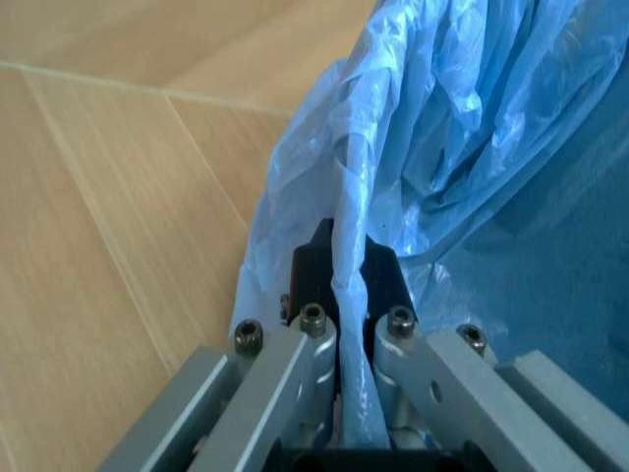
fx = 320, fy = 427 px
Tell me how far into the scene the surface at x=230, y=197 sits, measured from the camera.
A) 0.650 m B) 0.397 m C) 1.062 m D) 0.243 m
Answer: B)
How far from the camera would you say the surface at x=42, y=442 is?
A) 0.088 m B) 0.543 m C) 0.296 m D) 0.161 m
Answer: C)
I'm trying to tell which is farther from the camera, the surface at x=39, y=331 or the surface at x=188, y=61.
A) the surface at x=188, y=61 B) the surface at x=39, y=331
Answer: A)
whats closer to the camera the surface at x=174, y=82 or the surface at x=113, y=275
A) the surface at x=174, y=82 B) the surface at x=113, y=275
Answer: B)
